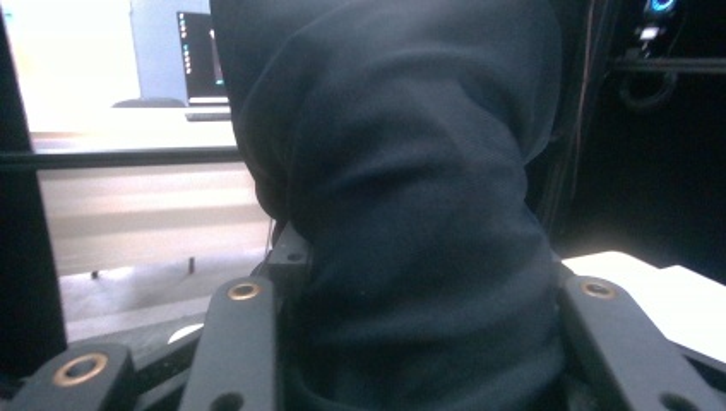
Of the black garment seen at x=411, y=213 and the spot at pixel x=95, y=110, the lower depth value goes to the black garment seen at x=411, y=213.
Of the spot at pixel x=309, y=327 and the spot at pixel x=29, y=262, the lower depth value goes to the spot at pixel x=309, y=327.
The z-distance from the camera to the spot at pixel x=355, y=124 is 0.07 meters.
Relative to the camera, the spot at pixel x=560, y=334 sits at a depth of 0.07 meters.
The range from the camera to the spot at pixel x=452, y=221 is 0.07 meters.
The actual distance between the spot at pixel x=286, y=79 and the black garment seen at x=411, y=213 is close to 0.04 meters.
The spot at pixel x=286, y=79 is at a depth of 0.08 meters.
